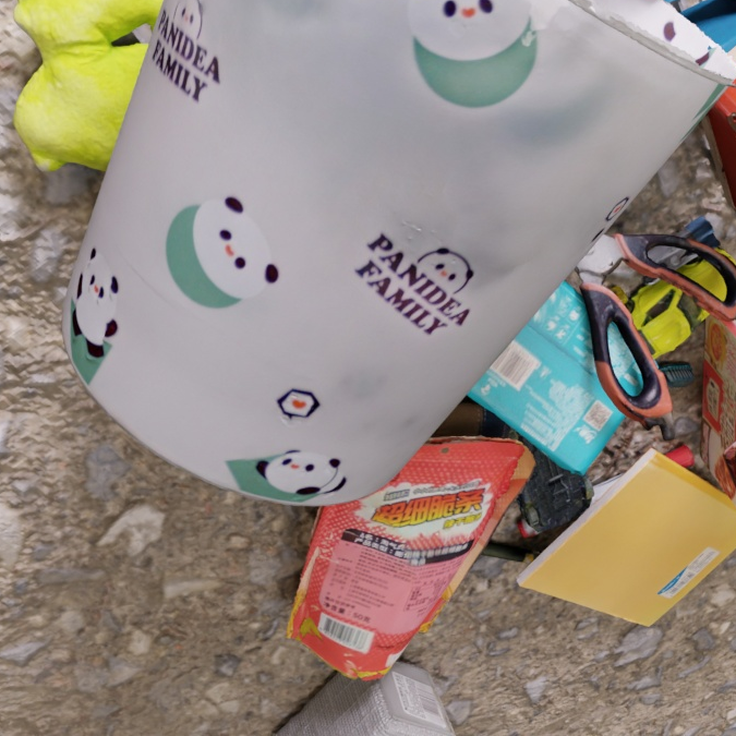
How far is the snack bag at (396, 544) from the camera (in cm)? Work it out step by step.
Endpoints: (505, 438), (342, 673)
Physical size ~ 18.9 cm
Apparent size = sqrt((505 - 342)**2 + (673 - 438)**2) = 286 px
Focal length ~ 1000 px
Distance = focal length * physical size / apparent size = 1000 * 18.9 / 286 = 66.1 cm
